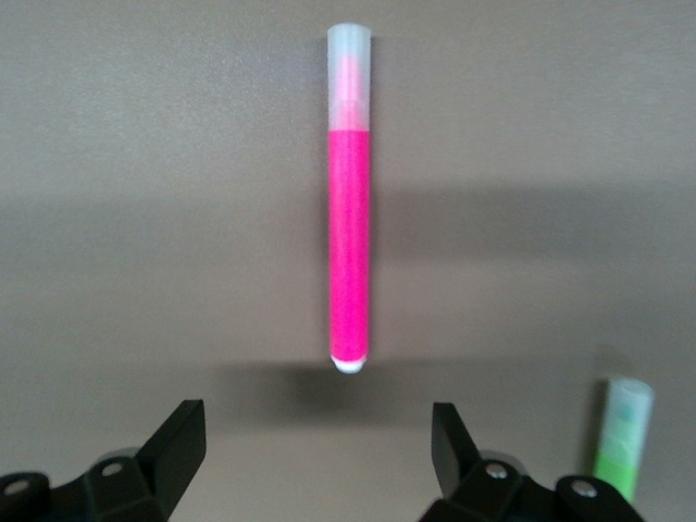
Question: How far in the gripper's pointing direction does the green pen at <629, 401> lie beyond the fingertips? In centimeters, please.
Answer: 1.6 centimeters

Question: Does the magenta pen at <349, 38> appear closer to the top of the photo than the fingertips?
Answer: yes

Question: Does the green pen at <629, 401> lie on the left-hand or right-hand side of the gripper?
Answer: right

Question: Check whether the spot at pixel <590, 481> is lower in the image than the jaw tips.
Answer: yes

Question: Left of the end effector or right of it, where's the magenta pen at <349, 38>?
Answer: right

